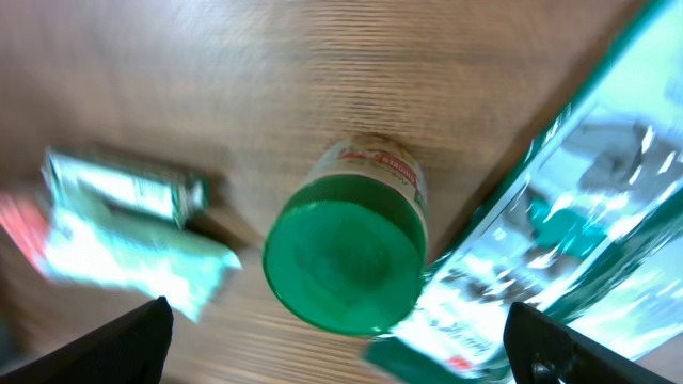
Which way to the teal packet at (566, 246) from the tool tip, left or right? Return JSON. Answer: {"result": "right"}
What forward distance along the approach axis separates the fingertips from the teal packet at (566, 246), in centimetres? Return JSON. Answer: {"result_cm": 8.2}
